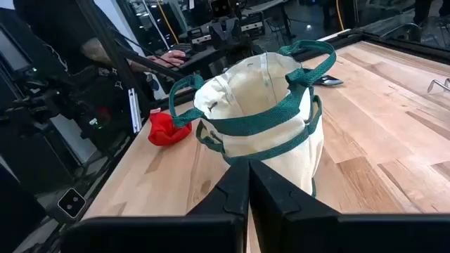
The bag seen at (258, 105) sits 285mm from the gripper's fingertips.
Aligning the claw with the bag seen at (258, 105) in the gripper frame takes 38mm to the right and 47mm down.
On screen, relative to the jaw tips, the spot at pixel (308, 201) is lower.
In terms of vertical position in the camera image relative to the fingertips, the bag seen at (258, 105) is further up.
